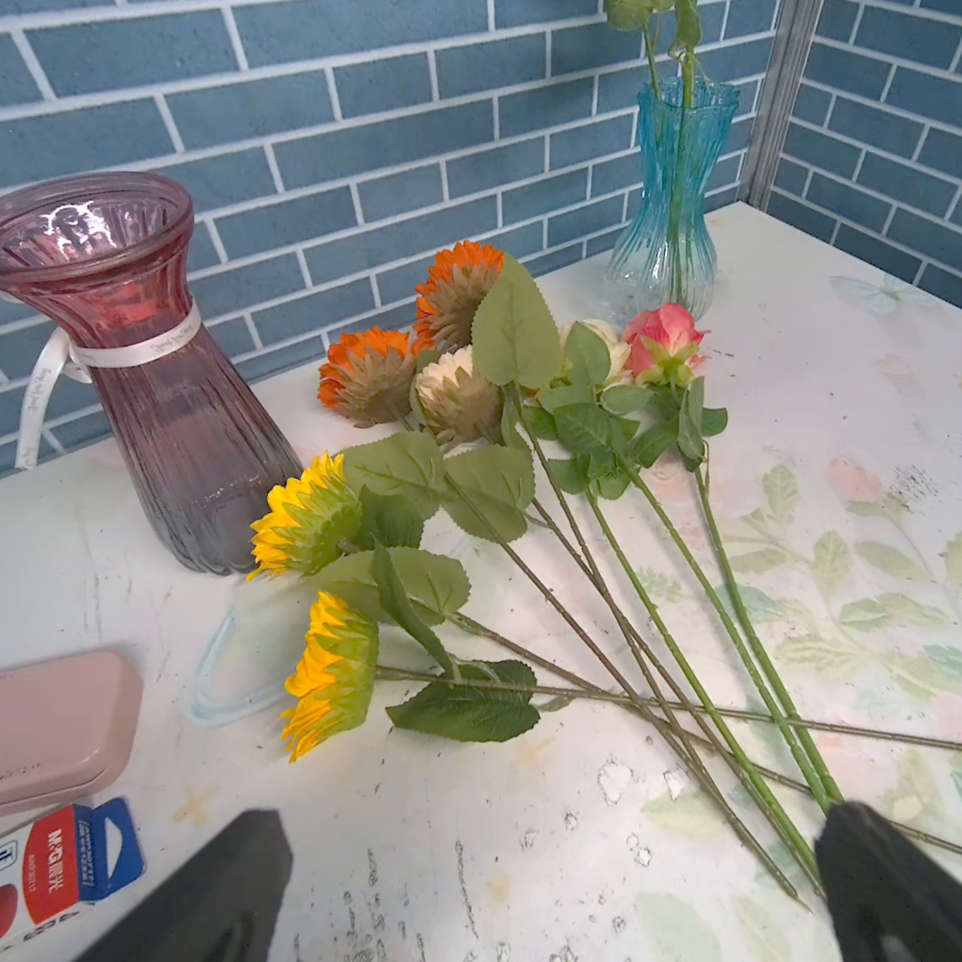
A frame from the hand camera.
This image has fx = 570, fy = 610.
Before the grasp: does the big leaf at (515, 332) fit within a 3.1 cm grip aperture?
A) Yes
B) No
B) No
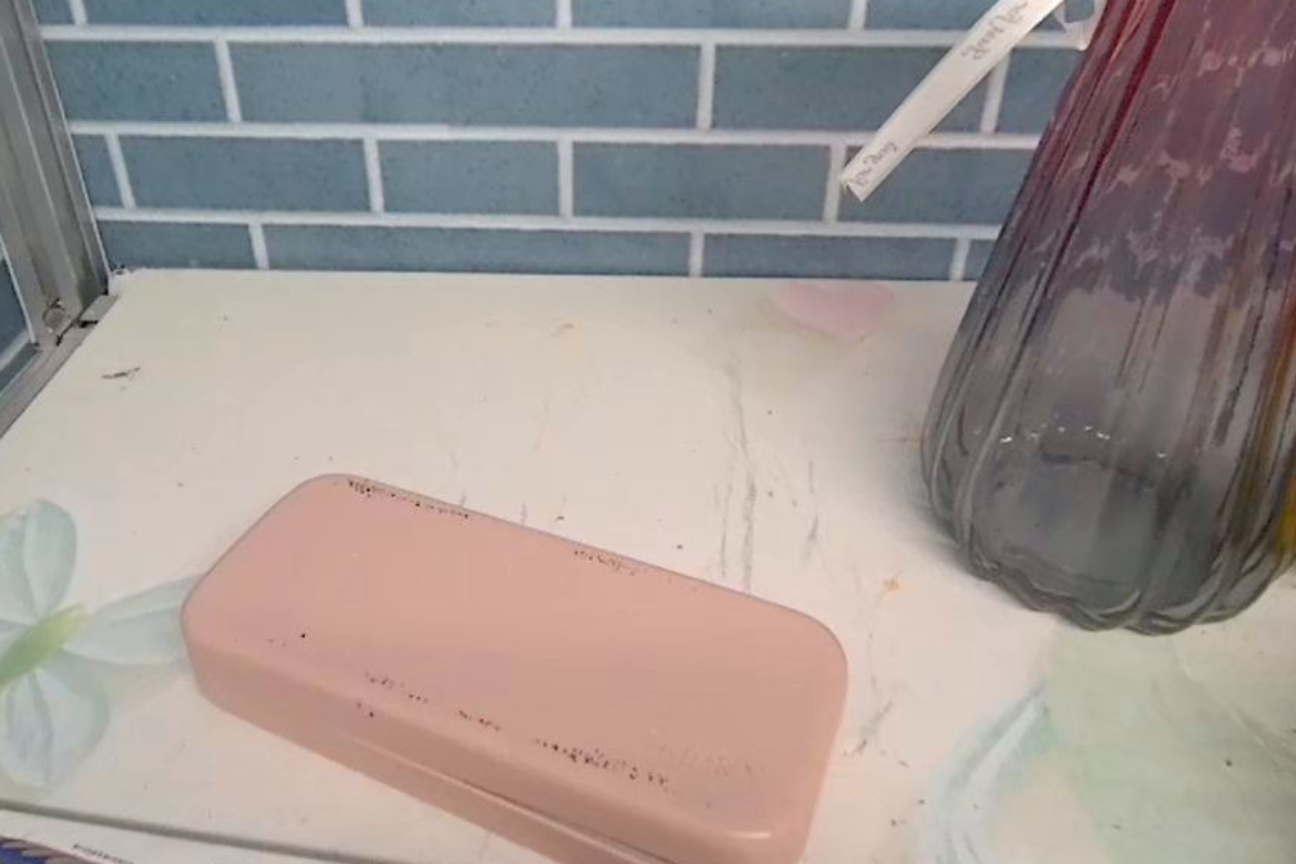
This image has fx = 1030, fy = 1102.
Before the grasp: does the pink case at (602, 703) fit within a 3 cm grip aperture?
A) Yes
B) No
B) No
